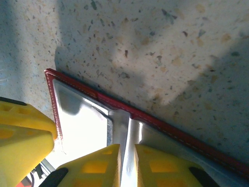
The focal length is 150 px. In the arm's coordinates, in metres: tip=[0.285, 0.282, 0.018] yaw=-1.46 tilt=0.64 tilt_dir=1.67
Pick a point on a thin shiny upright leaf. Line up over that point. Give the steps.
Thin shiny upright leaf: pixel (132, 129)
Going straight down, the gripper lands at: (129, 149)
Offset right in the picture ~ 0.002 m
Offset up in the picture ~ 0.017 m
Picture right, in the arm's axes = (cos(yaw), sin(yaw)) = (cos(-1.46), sin(-1.46)) = (0.111, -0.994)
Picture up, in the arm's axes = (-sin(yaw), cos(yaw)) = (0.994, 0.111)
Move = offset right * picture right + offset up * picture up = 0.002 * (0.111, -0.994) + 0.017 * (0.994, 0.111) = (0.017, 0.000) m
New position = tip + move = (0.285, 0.282) + (0.017, 0.000) = (0.302, 0.282) m
Distance to move = sqrt(0.017**2 + 0.000**2) = 0.017 m
Lined up before the move (within 0.02 m)? 0.017 < 0.02, so yes
